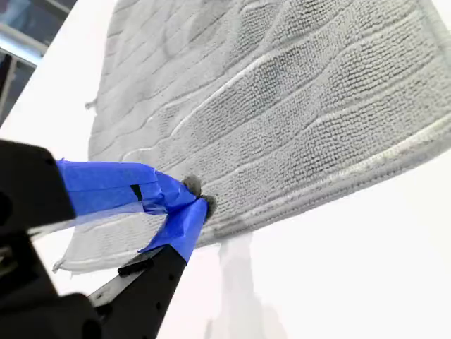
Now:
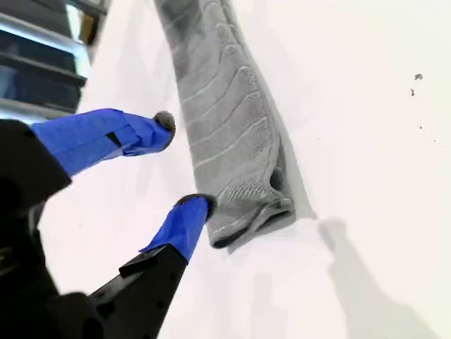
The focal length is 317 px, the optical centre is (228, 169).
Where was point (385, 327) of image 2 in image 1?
out of view
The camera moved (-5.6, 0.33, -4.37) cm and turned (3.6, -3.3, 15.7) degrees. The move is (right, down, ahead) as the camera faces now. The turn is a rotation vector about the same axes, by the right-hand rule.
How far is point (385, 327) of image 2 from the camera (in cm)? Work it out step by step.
In image 1: out of view, so can't triangulate
Estimated depth ~ 16.5 cm
